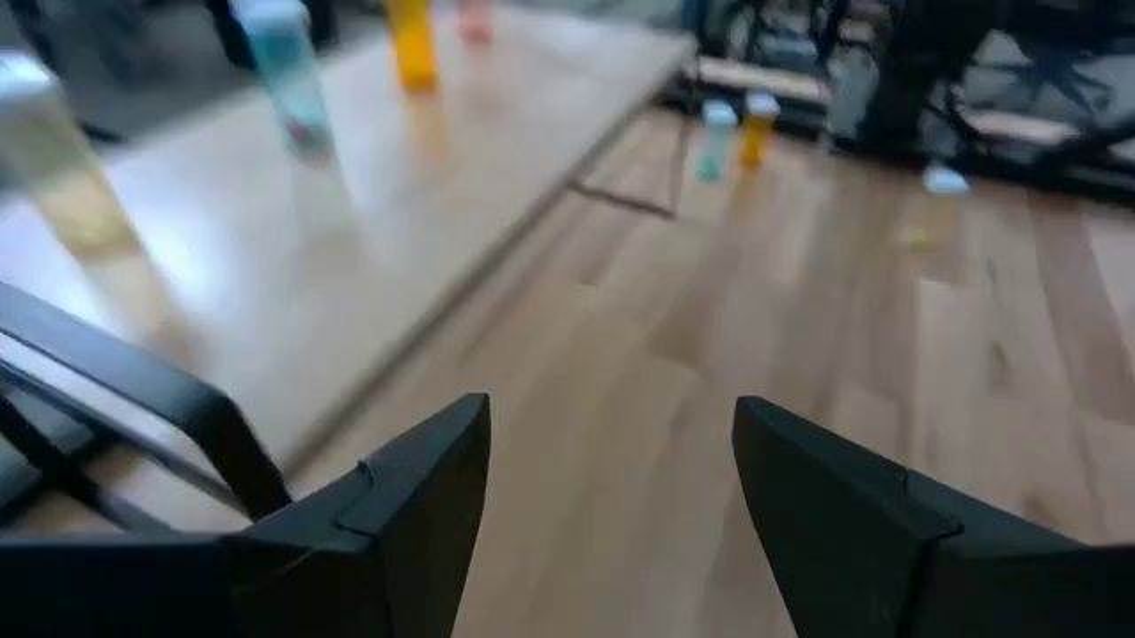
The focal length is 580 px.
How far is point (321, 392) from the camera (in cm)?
16.4
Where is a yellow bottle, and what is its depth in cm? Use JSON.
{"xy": [763, 108], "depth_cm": 53.6}
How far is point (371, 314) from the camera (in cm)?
18.8
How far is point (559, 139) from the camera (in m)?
0.287
